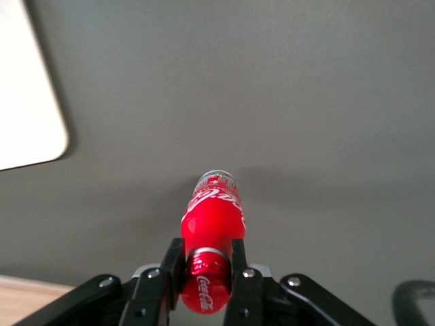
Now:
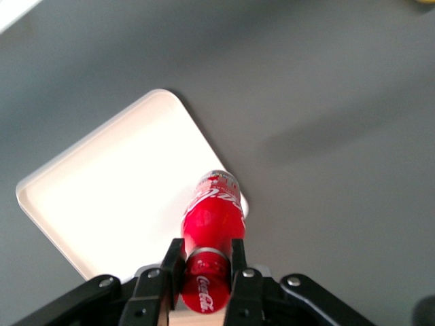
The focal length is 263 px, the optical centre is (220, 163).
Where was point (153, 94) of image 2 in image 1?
out of view
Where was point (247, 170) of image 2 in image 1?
[77, 94]
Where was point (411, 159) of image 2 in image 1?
[262, 152]
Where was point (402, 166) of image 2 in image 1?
[250, 157]
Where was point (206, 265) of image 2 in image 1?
moved
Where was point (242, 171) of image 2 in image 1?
[70, 93]
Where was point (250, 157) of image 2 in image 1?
[84, 80]
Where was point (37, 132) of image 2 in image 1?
out of view
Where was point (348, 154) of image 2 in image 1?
[197, 120]
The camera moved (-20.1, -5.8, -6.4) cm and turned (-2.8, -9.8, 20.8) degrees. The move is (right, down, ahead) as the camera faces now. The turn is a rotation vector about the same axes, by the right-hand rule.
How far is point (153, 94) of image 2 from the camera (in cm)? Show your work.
Match in image 1: out of view, so can't triangulate
Depth by eye ≈ 41.3 cm
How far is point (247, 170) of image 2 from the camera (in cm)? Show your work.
Match in image 1: (77, 94)
Lens distortion: small
With the camera's turn undone = (77, 94) rotated by (2.8, 9.8, -20.8) degrees = (113, 130)
Parallax in x = 113 − 247 = -134 px
Pixels from centre = 113 − 220 = -107 px
Depth = (focal length × move right − pixels from centre × move ahead) / parallax = (263 × (-20.1) − (-107) × (-6.4)) / (-134) = (-5286.3 − 684.8) / (-134) = -5971.1 / (-134) = 44.6 cm
